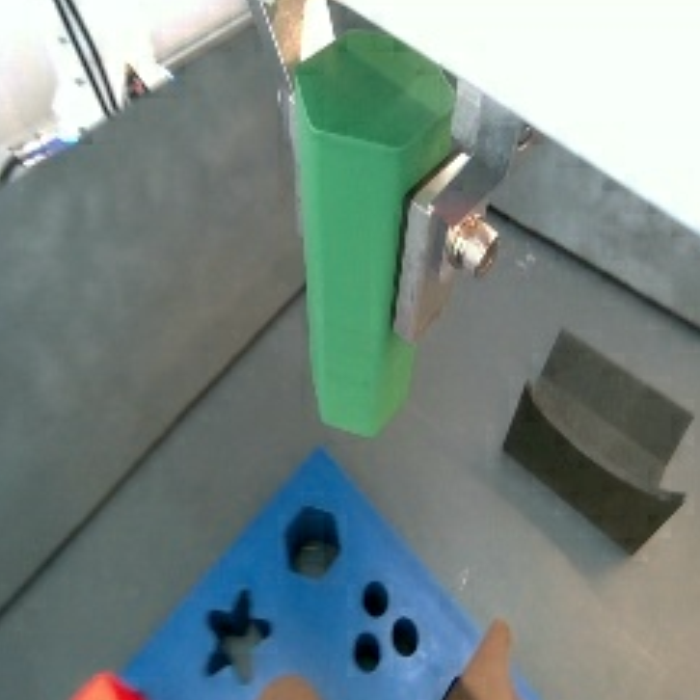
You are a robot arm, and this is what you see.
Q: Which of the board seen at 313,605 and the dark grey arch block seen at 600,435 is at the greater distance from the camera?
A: The dark grey arch block is the farther one.
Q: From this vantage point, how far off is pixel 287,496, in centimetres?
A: Close to 35 cm.
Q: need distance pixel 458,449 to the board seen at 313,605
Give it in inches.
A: Roughly 7 in.
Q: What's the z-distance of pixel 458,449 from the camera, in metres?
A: I'd say 0.42 m.
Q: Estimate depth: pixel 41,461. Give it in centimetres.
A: 37 cm or so.
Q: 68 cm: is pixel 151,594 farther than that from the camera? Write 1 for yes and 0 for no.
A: 0
